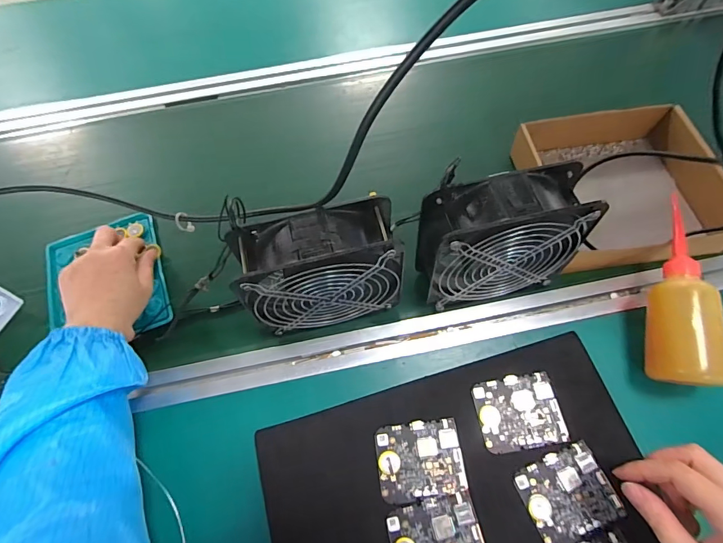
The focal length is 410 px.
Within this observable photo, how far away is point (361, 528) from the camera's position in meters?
0.36

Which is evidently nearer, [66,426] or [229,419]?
[66,426]

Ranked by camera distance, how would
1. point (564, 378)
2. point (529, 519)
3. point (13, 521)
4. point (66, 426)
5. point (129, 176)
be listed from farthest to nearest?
1. point (129, 176)
2. point (564, 378)
3. point (529, 519)
4. point (66, 426)
5. point (13, 521)

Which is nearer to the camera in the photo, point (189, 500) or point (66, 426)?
point (66, 426)

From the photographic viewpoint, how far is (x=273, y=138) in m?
0.81

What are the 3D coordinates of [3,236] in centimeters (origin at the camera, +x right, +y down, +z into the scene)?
(-49.7, -4.8, 56.3)

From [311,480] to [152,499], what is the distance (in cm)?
15.2

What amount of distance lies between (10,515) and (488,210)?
1.351 ft

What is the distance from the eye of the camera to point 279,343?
46.1 centimetres

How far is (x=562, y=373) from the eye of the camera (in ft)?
1.35

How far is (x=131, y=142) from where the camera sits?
679 millimetres

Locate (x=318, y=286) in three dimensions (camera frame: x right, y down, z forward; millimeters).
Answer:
(-40, 14, 376)

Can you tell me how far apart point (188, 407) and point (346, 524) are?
0.642ft

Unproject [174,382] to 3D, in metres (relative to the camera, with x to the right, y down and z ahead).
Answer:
(-0.209, 0.124, 0.454)

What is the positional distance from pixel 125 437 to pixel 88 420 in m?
0.04

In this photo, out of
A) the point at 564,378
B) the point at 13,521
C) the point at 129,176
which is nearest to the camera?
the point at 13,521

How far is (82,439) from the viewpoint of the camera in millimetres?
321

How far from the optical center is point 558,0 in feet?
2.74

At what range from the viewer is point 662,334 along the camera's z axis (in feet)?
1.31

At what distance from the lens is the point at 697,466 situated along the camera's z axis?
28.8cm

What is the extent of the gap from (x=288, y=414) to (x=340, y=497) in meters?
0.09

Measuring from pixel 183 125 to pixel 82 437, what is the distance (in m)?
0.57

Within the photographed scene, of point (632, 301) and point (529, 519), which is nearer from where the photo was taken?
point (529, 519)
